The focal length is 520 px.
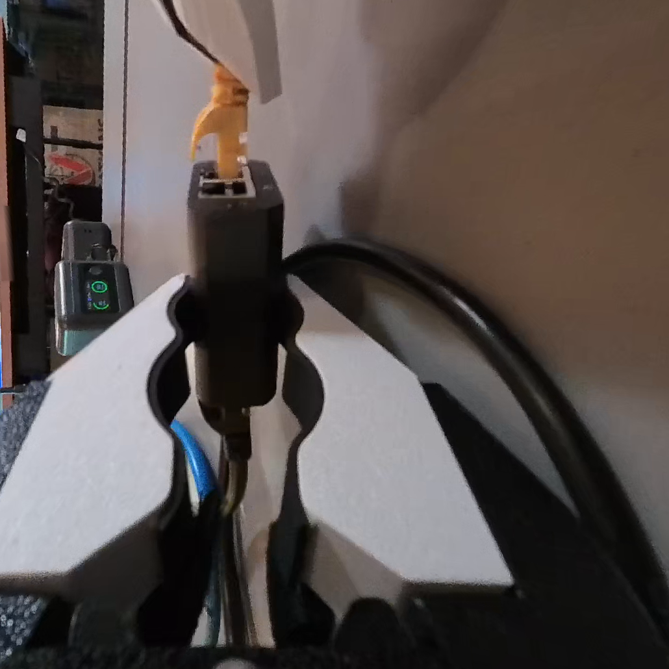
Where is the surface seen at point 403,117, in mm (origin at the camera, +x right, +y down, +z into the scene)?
(13, -47, 118)

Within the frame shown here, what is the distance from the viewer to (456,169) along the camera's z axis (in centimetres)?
10.5

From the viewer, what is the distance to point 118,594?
65 mm

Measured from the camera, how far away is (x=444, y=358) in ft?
0.358

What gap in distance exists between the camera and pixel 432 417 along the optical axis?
0.296 feet

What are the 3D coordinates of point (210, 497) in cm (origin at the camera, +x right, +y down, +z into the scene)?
(-5.2, 6.7, 20.8)

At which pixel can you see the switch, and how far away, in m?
[235, 245], 0.109 m

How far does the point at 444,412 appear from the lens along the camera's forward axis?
0.302 feet

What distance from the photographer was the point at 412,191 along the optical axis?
4.56 inches

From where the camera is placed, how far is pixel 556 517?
0.078 metres

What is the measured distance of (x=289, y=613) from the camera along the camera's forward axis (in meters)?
0.153
